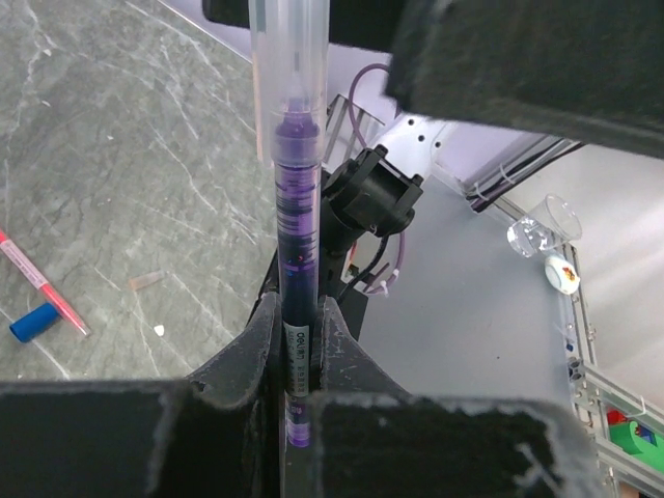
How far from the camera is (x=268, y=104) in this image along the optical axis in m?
0.083

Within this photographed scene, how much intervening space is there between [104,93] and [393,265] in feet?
1.321

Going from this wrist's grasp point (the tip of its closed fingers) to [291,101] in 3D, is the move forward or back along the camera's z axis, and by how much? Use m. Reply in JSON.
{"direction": "back", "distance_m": 0.067}

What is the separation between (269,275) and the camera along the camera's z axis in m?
0.489

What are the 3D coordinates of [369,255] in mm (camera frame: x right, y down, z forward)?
(50, 9, 596)

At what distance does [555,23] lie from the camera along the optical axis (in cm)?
5.2

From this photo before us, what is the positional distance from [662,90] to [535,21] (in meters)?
0.034

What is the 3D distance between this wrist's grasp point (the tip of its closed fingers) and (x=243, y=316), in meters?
0.315

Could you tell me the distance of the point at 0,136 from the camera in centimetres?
40.7

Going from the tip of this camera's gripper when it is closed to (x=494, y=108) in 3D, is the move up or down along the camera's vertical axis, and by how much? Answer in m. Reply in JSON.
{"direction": "up", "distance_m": 0.035}

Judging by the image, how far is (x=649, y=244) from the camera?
3.507 feet

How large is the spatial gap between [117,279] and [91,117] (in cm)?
18.9

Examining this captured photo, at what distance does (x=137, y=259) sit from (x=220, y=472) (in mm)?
411

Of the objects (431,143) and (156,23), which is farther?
(156,23)

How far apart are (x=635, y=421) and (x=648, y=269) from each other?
56.5 centimetres

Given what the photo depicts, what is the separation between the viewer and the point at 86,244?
15.76 inches

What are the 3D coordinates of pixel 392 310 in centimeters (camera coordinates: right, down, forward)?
(7.5, 7.7, 56.0)

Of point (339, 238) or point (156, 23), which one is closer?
point (339, 238)

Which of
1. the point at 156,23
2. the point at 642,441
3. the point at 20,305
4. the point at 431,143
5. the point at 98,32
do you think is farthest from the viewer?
the point at 642,441

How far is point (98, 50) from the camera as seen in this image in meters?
0.517

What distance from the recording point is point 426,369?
542 mm

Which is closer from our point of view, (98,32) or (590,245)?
(98,32)

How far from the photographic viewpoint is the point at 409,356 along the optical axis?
1.765 ft

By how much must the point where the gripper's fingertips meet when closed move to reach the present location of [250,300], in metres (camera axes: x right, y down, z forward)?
(-0.076, 0.035, 0.314)

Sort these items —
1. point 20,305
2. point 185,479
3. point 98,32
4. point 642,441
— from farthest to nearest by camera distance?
1. point 642,441
2. point 98,32
3. point 20,305
4. point 185,479

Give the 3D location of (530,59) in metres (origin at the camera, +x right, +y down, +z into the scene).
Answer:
(0.023, -0.022, 0.052)
